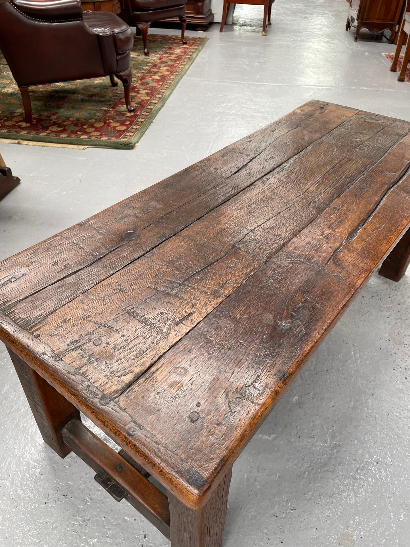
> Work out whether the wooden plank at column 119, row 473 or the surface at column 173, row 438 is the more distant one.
The wooden plank at column 119, row 473
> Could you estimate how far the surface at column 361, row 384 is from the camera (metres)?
Around 1.993 metres
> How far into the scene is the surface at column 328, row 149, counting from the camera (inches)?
Around 84.0 inches
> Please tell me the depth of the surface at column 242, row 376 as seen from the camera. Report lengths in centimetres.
Around 130.8 centimetres
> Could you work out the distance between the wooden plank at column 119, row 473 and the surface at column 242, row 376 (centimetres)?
Around 47.9 centimetres
